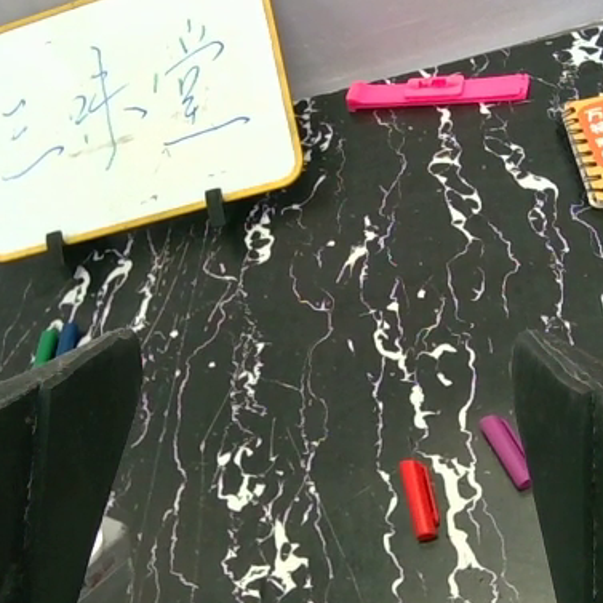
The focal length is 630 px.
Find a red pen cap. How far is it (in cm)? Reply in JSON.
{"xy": [416, 477], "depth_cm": 34.4}
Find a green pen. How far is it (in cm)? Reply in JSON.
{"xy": [47, 344], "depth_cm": 49.1}
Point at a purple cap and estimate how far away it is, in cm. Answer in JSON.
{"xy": [506, 442], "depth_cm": 34.1}
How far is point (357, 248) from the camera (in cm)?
47.2
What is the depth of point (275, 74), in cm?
51.3
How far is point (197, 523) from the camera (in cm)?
37.3
